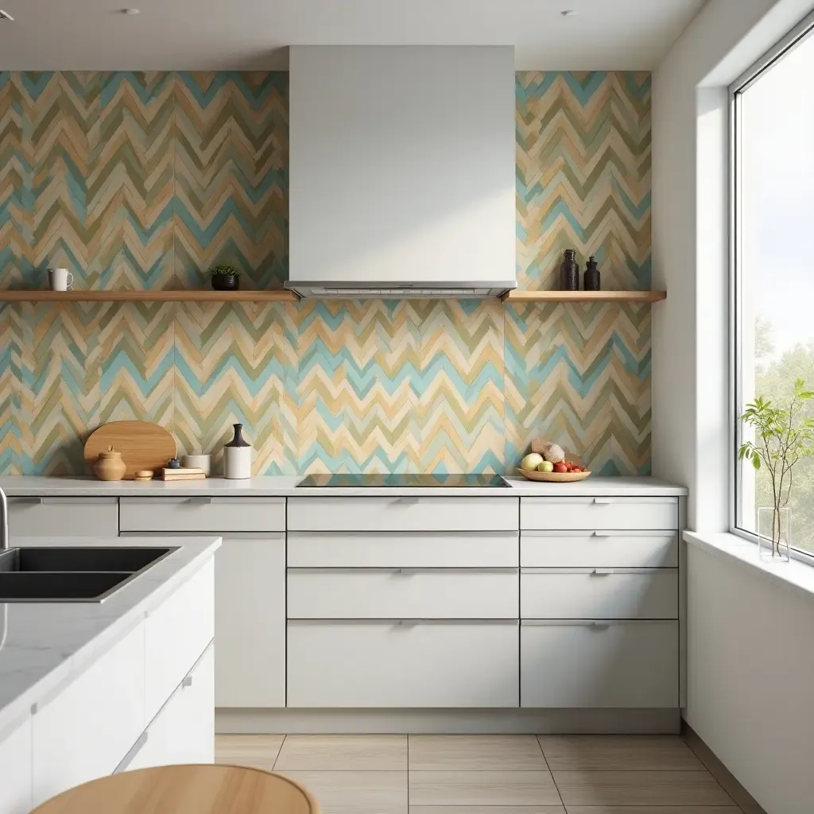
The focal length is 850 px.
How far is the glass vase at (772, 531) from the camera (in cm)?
253.7
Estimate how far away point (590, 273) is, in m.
3.652
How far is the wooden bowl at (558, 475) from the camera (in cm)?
343.2
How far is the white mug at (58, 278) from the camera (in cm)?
360.0
